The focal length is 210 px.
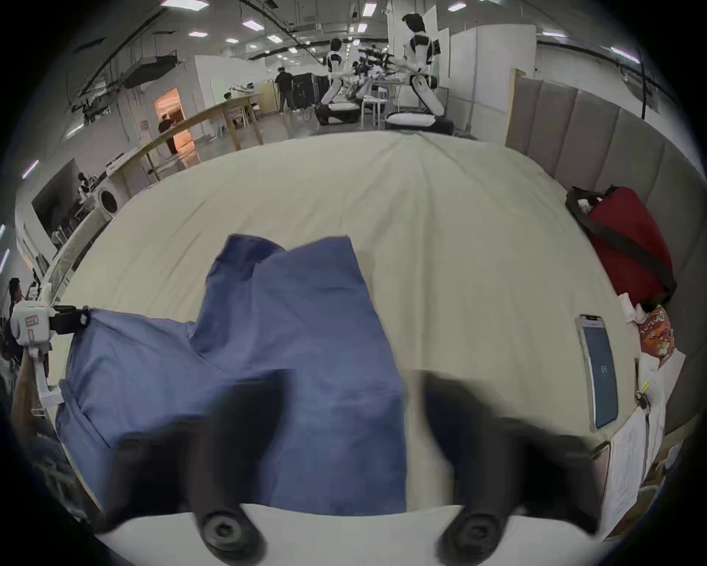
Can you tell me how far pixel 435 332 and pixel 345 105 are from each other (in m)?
3.58

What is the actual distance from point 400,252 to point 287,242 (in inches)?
5.48

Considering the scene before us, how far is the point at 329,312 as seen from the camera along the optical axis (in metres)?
0.18

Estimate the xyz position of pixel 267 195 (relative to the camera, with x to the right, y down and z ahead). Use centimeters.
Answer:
(-15.8, -16.0, 34.3)

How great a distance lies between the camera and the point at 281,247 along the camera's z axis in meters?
0.24

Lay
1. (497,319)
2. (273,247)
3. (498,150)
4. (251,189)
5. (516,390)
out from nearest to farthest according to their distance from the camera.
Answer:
(516,390) < (497,319) < (273,247) < (251,189) < (498,150)

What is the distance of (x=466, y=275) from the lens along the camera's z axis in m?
0.20

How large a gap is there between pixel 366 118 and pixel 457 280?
12.516ft

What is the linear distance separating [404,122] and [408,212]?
1.98m

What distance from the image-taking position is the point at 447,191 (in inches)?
12.45

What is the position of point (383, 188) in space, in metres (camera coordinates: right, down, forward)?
(0.049, -0.159, 0.326)

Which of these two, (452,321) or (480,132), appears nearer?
(452,321)

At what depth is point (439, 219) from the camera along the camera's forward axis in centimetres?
26.5

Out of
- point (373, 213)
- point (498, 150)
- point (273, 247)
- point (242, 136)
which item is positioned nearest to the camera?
point (273, 247)

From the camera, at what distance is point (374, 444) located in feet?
0.34

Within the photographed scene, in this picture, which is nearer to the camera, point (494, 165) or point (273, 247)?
point (273, 247)

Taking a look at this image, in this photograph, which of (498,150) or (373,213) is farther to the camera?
(498,150)

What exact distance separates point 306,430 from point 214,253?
260mm

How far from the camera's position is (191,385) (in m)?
0.13

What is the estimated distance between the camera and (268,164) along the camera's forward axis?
47.1cm

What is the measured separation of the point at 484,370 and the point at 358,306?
12.4 cm

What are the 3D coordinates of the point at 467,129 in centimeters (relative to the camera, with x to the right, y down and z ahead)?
(157.1, -211.3, 208.4)

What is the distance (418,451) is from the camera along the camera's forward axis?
0.365ft
